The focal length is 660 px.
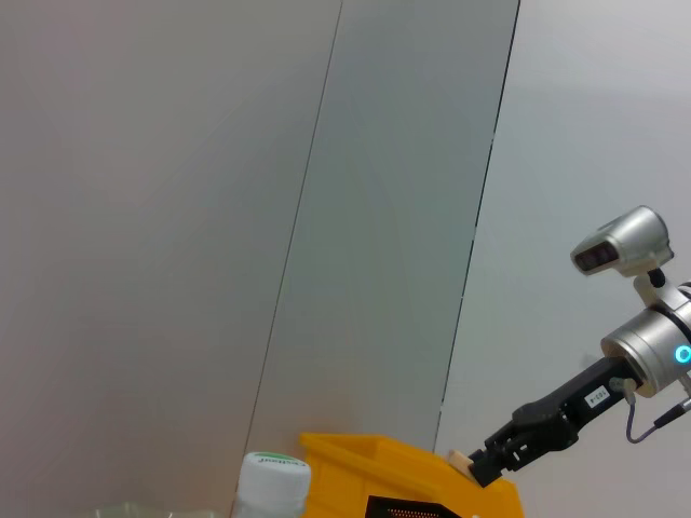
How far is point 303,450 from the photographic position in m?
0.74

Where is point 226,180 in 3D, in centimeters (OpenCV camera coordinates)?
(-10.3, -7.5, 61.2)

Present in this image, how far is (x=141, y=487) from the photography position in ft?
1.88

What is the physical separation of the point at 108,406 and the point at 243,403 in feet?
0.51

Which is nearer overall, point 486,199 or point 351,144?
point 351,144

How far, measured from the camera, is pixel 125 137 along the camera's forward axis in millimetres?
525

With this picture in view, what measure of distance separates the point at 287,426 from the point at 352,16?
458 millimetres

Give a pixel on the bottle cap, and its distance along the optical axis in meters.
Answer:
[269,474], 0.287 meters

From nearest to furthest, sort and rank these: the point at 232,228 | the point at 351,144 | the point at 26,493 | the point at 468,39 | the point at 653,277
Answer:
the point at 26,493 < the point at 653,277 < the point at 232,228 < the point at 351,144 < the point at 468,39

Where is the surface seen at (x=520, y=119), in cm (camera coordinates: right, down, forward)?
(28.4, -22.0, 102.0)

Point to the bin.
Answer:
(367, 459)

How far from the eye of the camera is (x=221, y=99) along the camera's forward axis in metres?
0.60

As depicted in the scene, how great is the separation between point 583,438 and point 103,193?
0.71 meters

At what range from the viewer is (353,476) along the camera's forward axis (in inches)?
25.34

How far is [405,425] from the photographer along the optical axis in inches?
36.26

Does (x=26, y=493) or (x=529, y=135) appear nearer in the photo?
(x=26, y=493)

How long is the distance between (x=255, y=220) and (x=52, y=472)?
0.28m

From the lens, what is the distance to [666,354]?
54.0 centimetres

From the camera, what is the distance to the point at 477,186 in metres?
1.02
